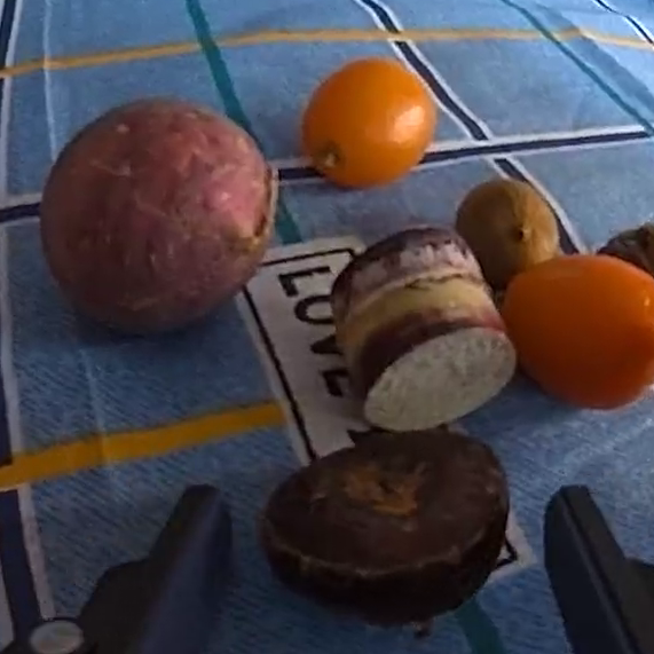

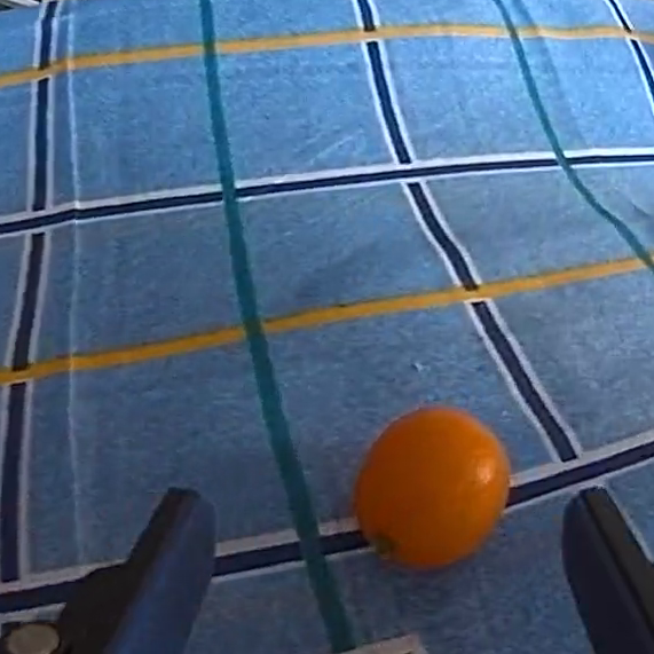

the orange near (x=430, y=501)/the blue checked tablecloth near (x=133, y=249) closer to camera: the orange
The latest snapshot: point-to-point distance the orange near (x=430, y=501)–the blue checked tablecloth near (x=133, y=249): 15.7 cm
